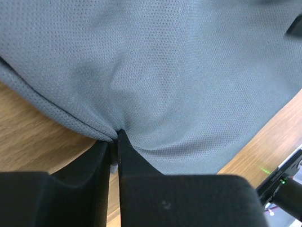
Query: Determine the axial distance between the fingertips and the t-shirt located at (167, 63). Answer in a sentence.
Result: The forward distance from the fingertips along the approach axis to the t-shirt located at (167, 63) is 0.021 m.
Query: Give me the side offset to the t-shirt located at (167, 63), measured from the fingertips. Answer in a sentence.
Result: The side offset from the fingertips to the t-shirt located at (167, 63) works out to 0.032 m to the right.
